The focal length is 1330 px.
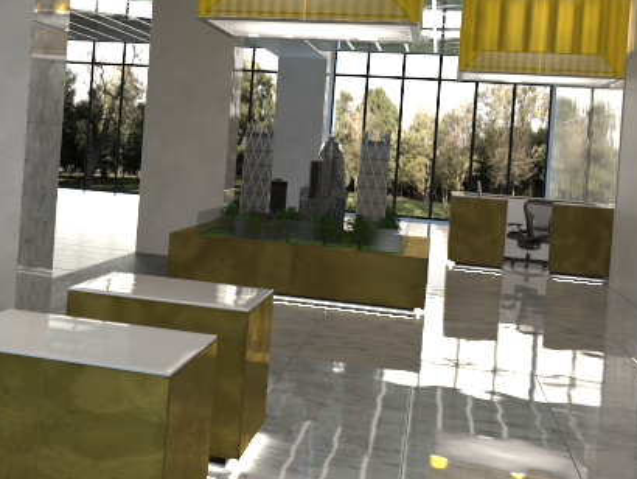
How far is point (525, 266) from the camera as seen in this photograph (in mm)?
32265

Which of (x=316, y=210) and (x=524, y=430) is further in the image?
(x=316, y=210)

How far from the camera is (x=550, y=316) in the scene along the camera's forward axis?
902 inches

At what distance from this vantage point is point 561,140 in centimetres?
4643

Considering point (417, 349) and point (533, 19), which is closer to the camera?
point (417, 349)

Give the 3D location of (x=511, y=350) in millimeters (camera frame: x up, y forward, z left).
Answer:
(-1319, 18310, -2159)

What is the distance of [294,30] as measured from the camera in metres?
22.3

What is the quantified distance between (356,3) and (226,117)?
6.62 meters

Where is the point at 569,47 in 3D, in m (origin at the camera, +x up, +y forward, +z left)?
(4.03, 31.00, -4.88)

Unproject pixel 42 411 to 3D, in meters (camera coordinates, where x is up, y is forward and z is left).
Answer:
(-0.90, 6.84, 1.34)

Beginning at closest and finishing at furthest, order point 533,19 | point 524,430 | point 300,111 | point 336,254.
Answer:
point 524,430
point 336,254
point 533,19
point 300,111

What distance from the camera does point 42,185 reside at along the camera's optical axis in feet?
44.9

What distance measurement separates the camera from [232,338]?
32.1 ft

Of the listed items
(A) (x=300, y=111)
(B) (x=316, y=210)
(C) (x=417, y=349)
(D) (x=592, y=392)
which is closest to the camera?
(D) (x=592, y=392)

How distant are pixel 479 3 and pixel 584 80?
289cm

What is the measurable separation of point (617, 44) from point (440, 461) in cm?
2107

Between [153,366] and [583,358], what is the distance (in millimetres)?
12064

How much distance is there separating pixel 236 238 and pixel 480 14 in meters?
11.8

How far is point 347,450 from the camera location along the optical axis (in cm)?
1116

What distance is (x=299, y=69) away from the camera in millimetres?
48861

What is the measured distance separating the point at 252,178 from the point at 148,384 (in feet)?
54.5

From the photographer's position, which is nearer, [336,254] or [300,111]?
[336,254]

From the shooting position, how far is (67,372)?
22.4 feet
